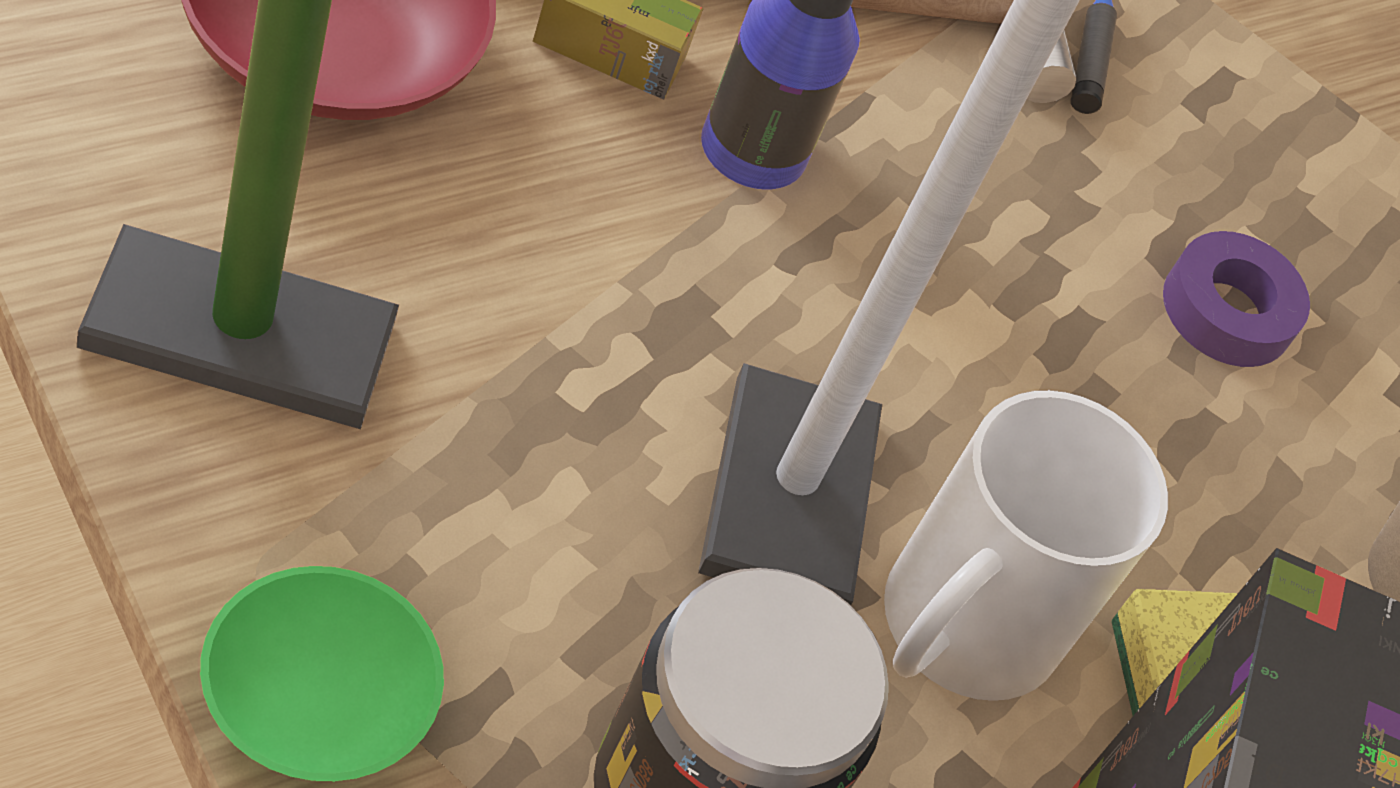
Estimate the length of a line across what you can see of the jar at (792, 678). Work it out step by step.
Actual size ≈ 8.8 cm
Endpoints: (632, 678), (887, 678)
Size in the image = 887 − 632 = 255 px
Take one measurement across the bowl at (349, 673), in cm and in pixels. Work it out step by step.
Actual size ≈ 8.8 cm
Endpoints: (200, 673), (443, 673)
Size in the image = 443 − 200 = 243 px
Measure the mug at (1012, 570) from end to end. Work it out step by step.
Actual size ≈ 12.9 cm
Endpoints: (942, 686), (1111, 411)
Size in the image = √((1111 − 942)² + (686 − 411)²) = 323 px
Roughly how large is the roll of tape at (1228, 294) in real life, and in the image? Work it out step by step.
Actual size ≈ 6.3 cm
Endpoints: (1177, 260), (1294, 337)
Size in the image = √((1294 − 1177)² + (337 − 260)²) = 140 px
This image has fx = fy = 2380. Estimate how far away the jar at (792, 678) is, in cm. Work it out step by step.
Distance = focal length × actual size / size in the image = 2380 × 8.8 / 255 = 82.1 cm
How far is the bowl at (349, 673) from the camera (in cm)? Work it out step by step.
Distance = focal length × actual size / size in the image = 2380 × 8.8 / 243 = 86.2 cm
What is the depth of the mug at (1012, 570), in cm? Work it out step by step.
Distance = focal length × actual size / size in the image = 2380 × 12.9 / 323 = 95.1 cm
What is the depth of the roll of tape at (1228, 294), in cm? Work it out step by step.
Distance = focal length × actual size / size in the image = 2380 × 6.3 / 140 = 107.1 cm
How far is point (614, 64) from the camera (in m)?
1.09
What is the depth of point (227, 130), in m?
1.02
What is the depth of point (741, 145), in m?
1.06
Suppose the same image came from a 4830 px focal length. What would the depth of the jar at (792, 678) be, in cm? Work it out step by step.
Distance = focal length × actual size / size in the image = 4830 × 8.8 / 255 = 166.7 cm
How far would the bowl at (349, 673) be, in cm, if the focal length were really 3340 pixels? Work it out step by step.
Distance = focal length × actual size / size in the image = 3340 × 8.8 / 243 = 121.0 cm
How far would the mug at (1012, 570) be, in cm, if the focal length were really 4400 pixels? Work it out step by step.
Distance = focal length × actual size / size in the image = 4400 × 12.9 / 323 = 175.7 cm
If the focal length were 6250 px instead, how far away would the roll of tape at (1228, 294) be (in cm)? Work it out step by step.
Distance = focal length × actual size / size in the image = 6250 × 6.3 / 140 = 281.2 cm
